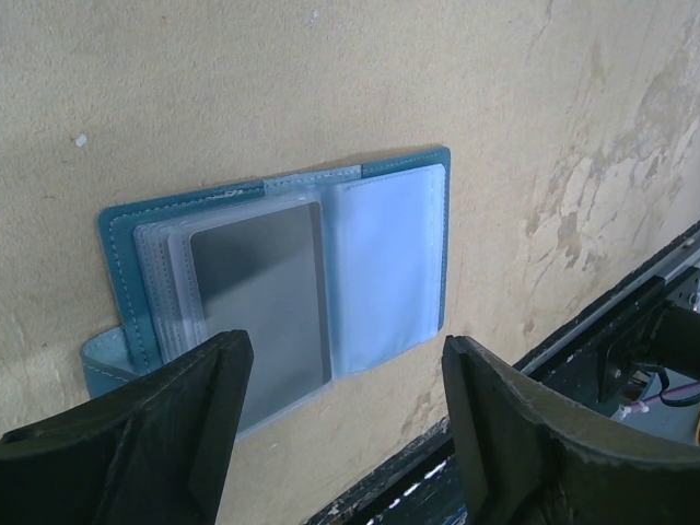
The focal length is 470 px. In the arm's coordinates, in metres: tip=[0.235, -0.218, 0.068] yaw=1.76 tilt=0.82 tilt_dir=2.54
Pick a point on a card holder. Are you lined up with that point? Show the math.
Card holder: at (296, 257)
Spot straight below the gripper: (278, 299)
Offset right in the image ≈ 0.010 m
Offset up in the image ≈ 0.014 m
Image right, in the arm's axes = (cos(yaw), sin(yaw)) = (cos(1.76), sin(1.76)) = (-0.188, 0.982)
Image up, in the arm's axes = (-sin(yaw), cos(yaw)) = (-0.982, -0.188)
Move = offset right * image right + offset up * image up = 0.010 * (-0.188, 0.982) + 0.014 * (-0.982, -0.188) = (-0.016, 0.007) m
Target = tip + move = (0.235, -0.218) + (-0.016, 0.007) = (0.219, -0.211) m
Distance to move = sqrt((-0.016)^2 + 0.007^2) = 0.017 m
Lined up (within 0.02 m)? 0.017 < 0.02, so yes
